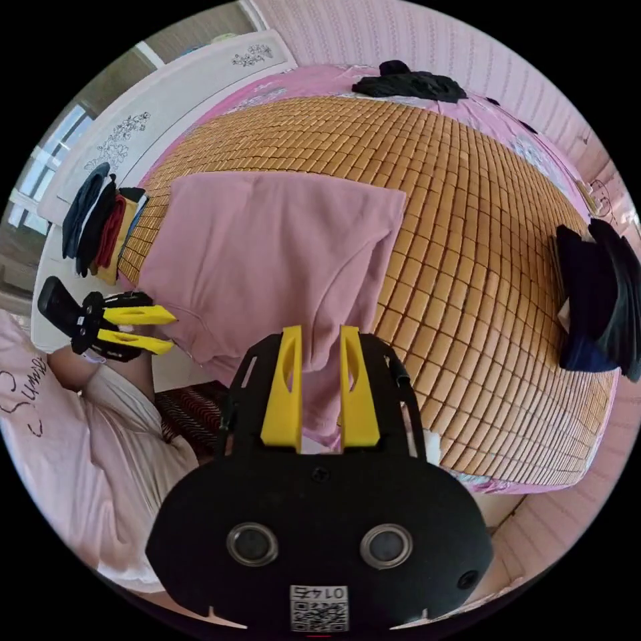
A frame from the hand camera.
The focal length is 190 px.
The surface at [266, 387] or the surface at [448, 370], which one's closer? The surface at [266, 387]
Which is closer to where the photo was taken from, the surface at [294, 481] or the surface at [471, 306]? The surface at [294, 481]
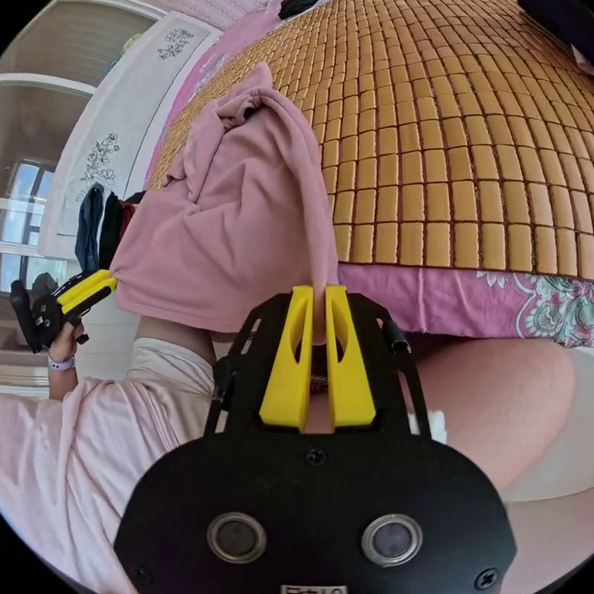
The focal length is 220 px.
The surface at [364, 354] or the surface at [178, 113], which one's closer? The surface at [364, 354]
